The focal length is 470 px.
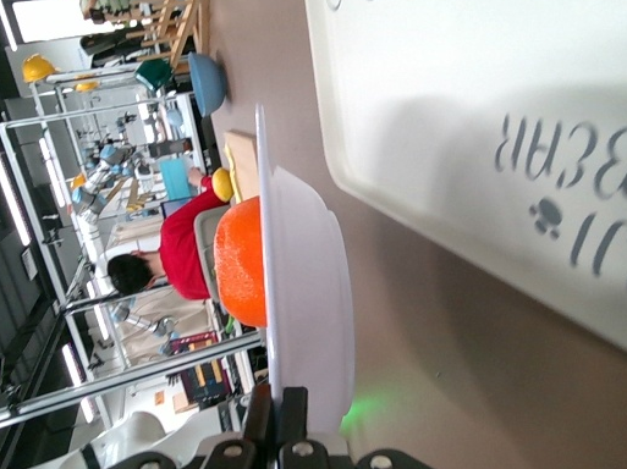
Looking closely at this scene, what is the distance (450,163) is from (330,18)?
0.626ft

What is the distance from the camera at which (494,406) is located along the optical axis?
0.32m

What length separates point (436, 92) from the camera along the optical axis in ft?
0.94

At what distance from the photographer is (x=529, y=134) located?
225mm

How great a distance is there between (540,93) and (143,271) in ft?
6.92

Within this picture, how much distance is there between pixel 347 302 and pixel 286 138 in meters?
0.49

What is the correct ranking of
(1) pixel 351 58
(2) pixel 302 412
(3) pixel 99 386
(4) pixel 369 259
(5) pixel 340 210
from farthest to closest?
(3) pixel 99 386 > (5) pixel 340 210 > (4) pixel 369 259 > (1) pixel 351 58 > (2) pixel 302 412

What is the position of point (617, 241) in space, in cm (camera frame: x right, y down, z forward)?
(12.5, 0.3, 19.3)

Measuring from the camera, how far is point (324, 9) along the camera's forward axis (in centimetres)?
41.0

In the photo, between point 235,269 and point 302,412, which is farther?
point 235,269

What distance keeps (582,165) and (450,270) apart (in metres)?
0.14

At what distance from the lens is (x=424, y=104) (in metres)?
0.30

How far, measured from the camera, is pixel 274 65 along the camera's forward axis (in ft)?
2.05

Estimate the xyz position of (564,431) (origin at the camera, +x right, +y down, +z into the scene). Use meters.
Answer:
(0.137, 0.108, 0.256)

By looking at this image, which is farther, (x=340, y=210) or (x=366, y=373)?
(x=366, y=373)

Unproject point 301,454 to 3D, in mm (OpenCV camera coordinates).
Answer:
(-3, 54, 114)

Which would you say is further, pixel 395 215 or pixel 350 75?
pixel 350 75

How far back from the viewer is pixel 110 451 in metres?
0.82

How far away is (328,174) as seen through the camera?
52.3cm

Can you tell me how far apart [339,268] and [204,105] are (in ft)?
2.93

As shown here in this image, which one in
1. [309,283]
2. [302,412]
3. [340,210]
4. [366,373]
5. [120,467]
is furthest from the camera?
[366,373]

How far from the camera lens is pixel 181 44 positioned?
1075 millimetres

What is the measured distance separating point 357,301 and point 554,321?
30.2cm
